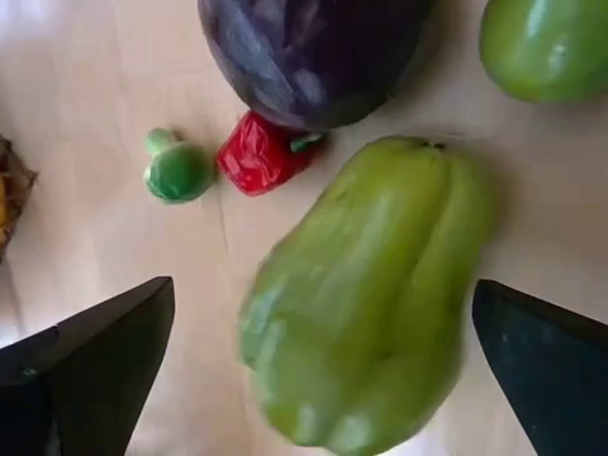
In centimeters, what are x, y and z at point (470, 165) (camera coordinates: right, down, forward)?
(4.2, -1.6, 10.6)

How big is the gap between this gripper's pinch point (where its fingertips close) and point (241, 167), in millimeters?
55

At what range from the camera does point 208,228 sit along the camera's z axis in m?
0.19

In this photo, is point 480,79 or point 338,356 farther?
point 480,79

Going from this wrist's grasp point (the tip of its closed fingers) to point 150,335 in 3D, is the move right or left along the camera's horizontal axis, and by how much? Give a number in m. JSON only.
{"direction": "left", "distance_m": 0.039}

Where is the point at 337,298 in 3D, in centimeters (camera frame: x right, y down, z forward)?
(0.8, 1.7, 10.1)

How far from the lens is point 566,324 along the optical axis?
0.08 m

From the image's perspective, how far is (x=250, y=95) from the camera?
0.354 ft

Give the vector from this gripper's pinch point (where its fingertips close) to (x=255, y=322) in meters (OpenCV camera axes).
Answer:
(-0.017, 0.006, 0.002)

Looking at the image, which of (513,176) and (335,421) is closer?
(335,421)

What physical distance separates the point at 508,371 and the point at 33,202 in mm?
257

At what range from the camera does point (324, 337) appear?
0.10m

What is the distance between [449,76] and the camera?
129mm

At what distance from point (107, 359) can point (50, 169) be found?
0.621ft

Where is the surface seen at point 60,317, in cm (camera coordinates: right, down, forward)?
(-16.3, 6.0, 26.3)

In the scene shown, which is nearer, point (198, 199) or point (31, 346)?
point (31, 346)

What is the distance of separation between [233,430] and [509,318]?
18.0cm

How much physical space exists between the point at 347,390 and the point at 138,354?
5.0cm

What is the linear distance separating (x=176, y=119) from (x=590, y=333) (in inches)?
6.28

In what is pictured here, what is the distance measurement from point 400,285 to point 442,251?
1.3 centimetres

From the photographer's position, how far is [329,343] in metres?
0.10

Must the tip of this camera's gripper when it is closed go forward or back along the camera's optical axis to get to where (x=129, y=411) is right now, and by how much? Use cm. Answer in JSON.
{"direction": "back", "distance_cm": 2.6}

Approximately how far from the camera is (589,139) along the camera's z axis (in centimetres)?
11.9

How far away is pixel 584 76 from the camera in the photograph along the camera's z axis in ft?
0.29

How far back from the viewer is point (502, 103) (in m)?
0.12

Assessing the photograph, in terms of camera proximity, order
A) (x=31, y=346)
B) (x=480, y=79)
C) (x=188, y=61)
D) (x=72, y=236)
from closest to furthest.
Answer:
(x=31, y=346) → (x=480, y=79) → (x=188, y=61) → (x=72, y=236)

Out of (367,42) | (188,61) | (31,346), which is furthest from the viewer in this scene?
(188,61)
